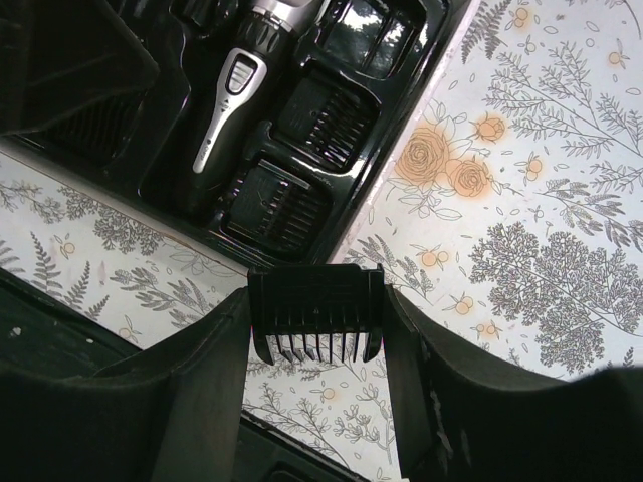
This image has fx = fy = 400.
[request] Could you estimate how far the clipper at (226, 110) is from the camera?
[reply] 230 mm
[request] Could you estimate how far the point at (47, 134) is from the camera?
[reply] 224 mm
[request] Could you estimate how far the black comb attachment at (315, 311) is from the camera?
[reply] 141 mm
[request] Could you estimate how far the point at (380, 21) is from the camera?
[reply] 230 mm
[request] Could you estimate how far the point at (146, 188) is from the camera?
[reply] 230 mm
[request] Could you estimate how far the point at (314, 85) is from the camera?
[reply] 233 mm
